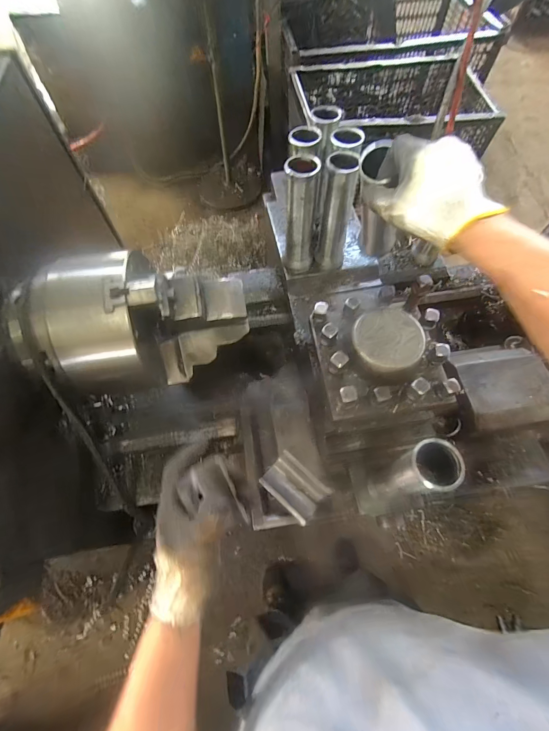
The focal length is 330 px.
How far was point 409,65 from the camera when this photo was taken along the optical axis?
155.9cm

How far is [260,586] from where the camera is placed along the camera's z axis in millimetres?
1195

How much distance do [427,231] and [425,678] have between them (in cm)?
38.5

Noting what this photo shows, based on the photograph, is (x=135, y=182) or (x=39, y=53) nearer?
(x=39, y=53)

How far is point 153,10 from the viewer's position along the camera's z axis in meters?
1.64

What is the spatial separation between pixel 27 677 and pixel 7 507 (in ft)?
3.73

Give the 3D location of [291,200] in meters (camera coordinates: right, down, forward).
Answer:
(0.026, -0.255, 0.505)

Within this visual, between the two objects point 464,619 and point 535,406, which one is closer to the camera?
point 535,406

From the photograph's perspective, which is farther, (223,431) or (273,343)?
(273,343)

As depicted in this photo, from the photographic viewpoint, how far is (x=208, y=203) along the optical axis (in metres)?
2.00

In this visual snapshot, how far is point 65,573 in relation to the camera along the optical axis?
3.825 ft

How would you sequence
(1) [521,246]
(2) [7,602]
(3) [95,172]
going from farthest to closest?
(3) [95,172] > (2) [7,602] > (1) [521,246]

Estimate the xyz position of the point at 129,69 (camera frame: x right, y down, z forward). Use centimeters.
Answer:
(-79.9, -163.4, 179.8)

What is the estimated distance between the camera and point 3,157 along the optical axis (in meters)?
0.50

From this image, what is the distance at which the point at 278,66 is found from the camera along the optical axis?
168.1 centimetres

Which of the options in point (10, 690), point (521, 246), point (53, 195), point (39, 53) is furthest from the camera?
point (39, 53)

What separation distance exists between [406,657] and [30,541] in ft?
1.56

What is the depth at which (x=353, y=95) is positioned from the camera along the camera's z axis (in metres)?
1.70

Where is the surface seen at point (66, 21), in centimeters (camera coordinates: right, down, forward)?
(-100.5, -166.8, 158.0)

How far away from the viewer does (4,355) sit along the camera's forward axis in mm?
421

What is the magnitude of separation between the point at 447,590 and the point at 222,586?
81.0cm

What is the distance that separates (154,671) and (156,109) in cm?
253.3

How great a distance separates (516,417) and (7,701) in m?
1.63
